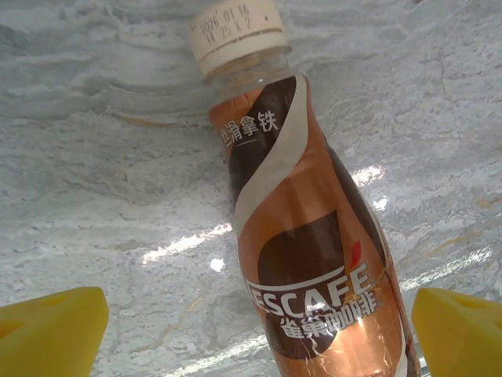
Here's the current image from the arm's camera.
### Which of the white cap seen at column 234, row 29 or the bottle seen at column 316, row 261 would come nearer the other if slid rightward in the camera's view?
the white cap

### If the white cap seen at column 234, row 29 and the bottle seen at column 316, row 261 traded places in a tray, with the white cap seen at column 234, row 29 moving to where the bottle seen at column 316, row 261 is, which way in the image would the white cap seen at column 234, row 29 move, left or right?
right

